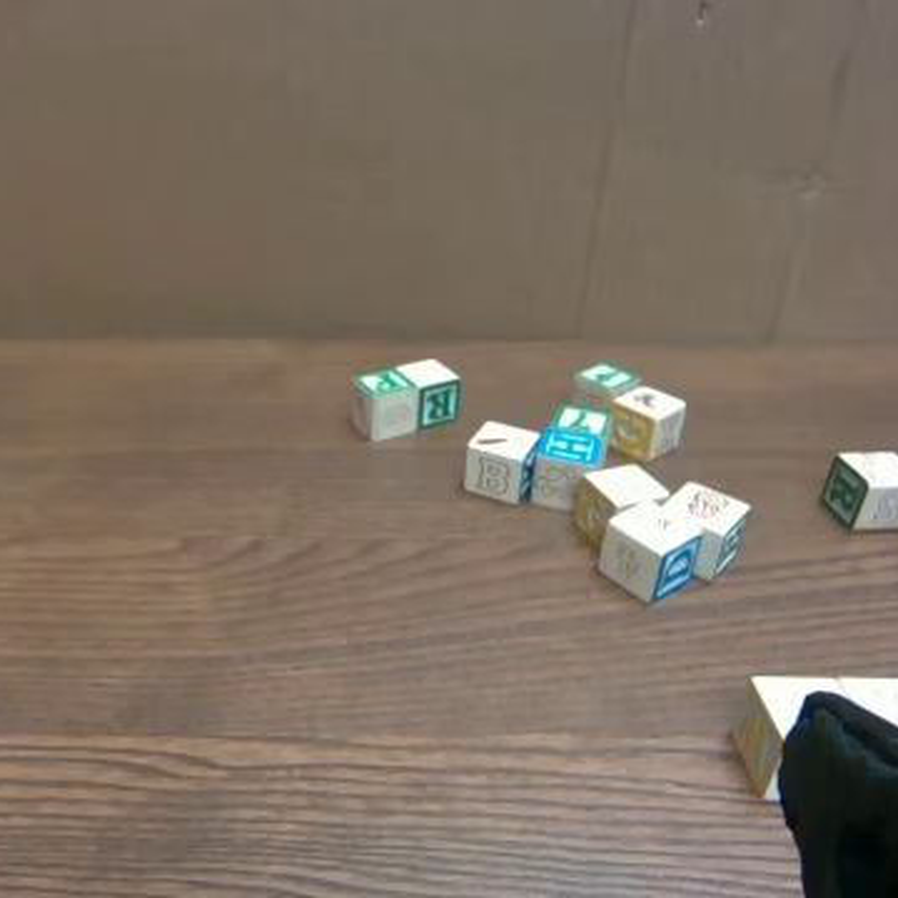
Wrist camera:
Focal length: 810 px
Q: I need to know whether the letter cube near column 654, row 537 is too wide for fingers that open to 0.07 m. Is it? Return JSON.
A: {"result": false}
Q: With the letter cube near column 654, row 537 as the goal, is the required motion of the T-lettered cube near column 876, row 487 to the left or to the right in the image? Return JSON.
A: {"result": "left"}
